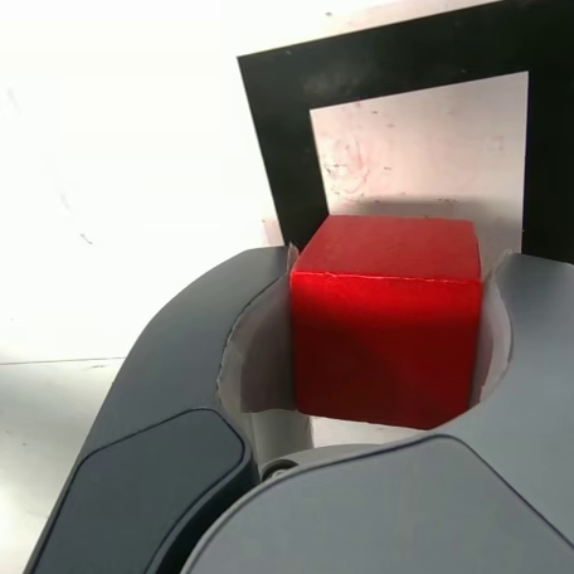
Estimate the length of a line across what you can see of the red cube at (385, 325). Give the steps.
Actual size ≈ 5.5 cm
Opposite edges: (383, 425), (388, 217)
Size in pixels = sqrt((388 - 383)^2 + (425 - 217)^2) = 208 px
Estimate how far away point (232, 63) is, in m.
0.143
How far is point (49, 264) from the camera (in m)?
0.197
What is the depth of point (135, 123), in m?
0.158
